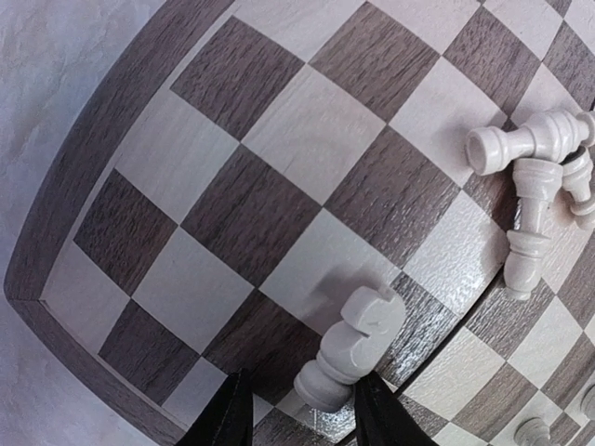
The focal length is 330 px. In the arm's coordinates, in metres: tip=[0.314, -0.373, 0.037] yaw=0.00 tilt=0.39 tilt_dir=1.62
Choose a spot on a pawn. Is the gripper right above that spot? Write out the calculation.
Pawn: at (577, 166)
Where the gripper would land: (302, 385)
Gap right in the picture ≈ 0.087 m
Gap up in the picture ≈ 0.068 m
Picture right, in the arm's axes = (cos(yaw), sin(yaw)) = (cos(0.00), sin(0.00)) = (1.000, 0.000)
Picture up, in the arm's axes = (-sin(yaw), cos(yaw)) = (0.000, 1.000)
Move = gap right × picture right + gap up × picture up = 0.087 × (1.000, 0.000) + 0.068 × (0.000, 1.000) = (0.087, 0.068) m
New position = tip + move = (0.314, -0.373) + (0.087, 0.068) = (0.401, -0.305) m
Distance to move = √(0.087² + 0.068²) = 0.110 m
Lined up (within 0.02 m)? 0.110 ≥ 0.02, so no
